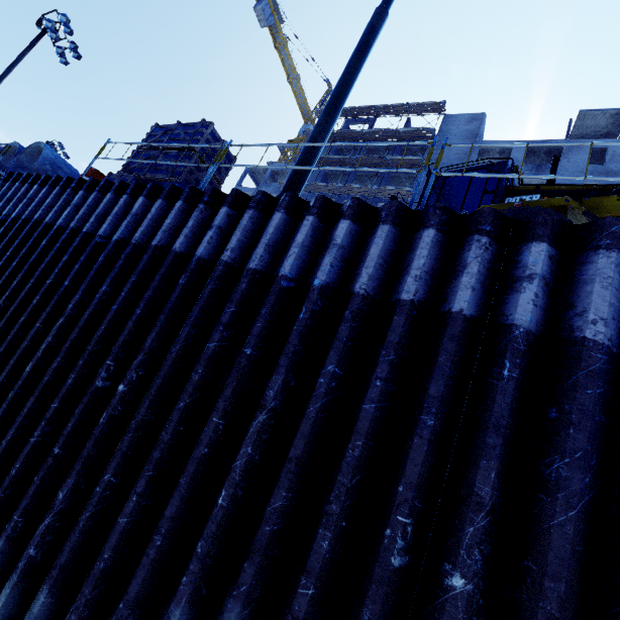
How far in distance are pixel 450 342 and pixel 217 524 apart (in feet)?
8.96

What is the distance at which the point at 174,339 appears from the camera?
4.29 metres

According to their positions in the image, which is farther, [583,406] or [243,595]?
[243,595]

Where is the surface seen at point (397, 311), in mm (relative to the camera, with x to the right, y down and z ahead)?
(873, 15, 3261)

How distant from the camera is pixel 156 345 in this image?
4240 millimetres

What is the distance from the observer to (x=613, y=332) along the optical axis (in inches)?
104

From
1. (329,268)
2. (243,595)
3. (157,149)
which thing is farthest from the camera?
(157,149)

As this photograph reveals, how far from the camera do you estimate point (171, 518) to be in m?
3.15

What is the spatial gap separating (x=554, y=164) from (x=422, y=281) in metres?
6.42

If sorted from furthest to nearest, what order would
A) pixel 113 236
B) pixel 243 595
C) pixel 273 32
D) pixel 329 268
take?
pixel 273 32, pixel 113 236, pixel 329 268, pixel 243 595

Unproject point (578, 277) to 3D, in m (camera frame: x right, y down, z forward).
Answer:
(2.39, -0.29, 2.93)

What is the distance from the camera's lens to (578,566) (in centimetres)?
217

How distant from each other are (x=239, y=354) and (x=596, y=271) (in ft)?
11.4

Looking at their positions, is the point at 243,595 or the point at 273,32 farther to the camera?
the point at 273,32

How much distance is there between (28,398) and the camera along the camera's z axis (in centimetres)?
476

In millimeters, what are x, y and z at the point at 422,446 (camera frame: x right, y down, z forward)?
(932, 1137, 2695)

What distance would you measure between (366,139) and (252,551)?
42589 millimetres

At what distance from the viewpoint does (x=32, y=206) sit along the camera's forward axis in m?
7.16

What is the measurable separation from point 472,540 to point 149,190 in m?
6.57

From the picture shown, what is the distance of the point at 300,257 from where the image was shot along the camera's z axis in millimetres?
4026

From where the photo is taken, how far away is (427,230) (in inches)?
139

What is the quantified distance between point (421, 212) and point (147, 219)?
14.3 feet
